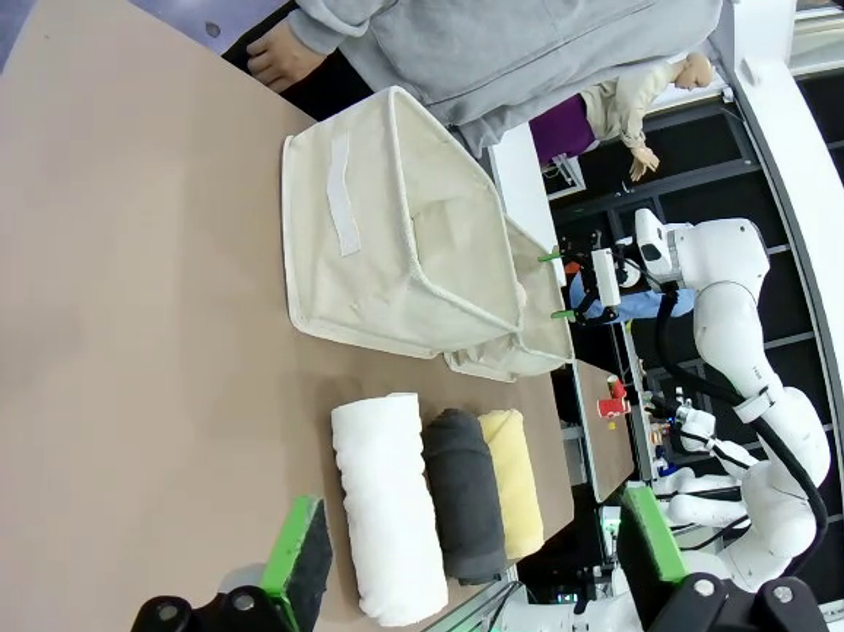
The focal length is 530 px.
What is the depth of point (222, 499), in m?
0.350
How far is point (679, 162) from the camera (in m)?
4.223
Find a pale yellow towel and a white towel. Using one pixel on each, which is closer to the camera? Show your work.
Pale yellow towel: at (513, 478), depth ≈ 72.6 cm
White towel: at (389, 502), depth ≈ 44.4 cm
Depths: 44.4 < 72.6
Closer to the camera: white towel
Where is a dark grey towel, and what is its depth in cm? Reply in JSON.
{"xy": [463, 491], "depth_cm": 58.9}
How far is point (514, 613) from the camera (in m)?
1.039
